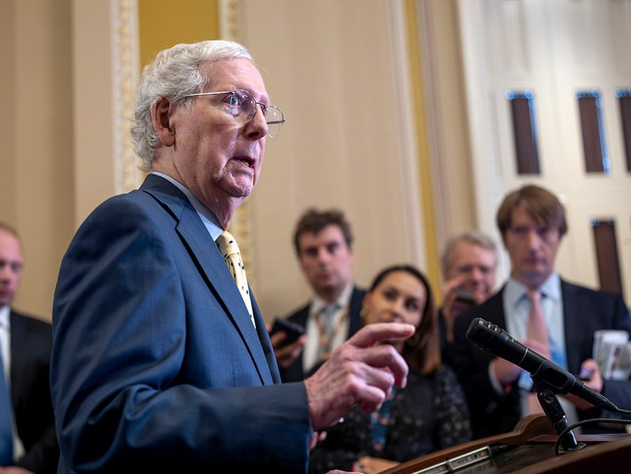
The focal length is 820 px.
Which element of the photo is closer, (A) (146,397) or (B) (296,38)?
(A) (146,397)

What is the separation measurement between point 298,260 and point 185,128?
9.32 ft

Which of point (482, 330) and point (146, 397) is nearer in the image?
point (146, 397)

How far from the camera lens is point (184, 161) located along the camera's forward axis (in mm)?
1858

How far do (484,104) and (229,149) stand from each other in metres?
3.62

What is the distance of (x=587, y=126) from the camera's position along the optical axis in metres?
5.77

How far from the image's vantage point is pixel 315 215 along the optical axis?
14.4 feet

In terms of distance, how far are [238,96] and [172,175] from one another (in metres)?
0.24

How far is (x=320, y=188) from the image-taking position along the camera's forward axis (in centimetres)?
487

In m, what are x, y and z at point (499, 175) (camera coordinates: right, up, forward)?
(1.20, 0.40, 5.40)

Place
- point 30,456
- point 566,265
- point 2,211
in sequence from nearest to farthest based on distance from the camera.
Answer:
1. point 30,456
2. point 2,211
3. point 566,265

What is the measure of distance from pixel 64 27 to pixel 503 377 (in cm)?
329

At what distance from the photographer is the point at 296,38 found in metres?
5.02

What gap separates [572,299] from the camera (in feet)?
11.8

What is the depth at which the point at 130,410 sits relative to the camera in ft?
4.23

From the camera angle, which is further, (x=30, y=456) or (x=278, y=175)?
(x=278, y=175)

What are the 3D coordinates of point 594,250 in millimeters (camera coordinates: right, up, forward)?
(1890, -90, 5604)

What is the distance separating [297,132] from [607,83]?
240cm

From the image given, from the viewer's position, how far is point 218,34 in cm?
492

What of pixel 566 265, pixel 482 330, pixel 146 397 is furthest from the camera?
pixel 566 265

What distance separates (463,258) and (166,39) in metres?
2.17

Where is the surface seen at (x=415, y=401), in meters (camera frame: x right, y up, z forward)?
(0.42, -0.68, 3.43)

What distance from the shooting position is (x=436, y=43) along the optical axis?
5.17 m
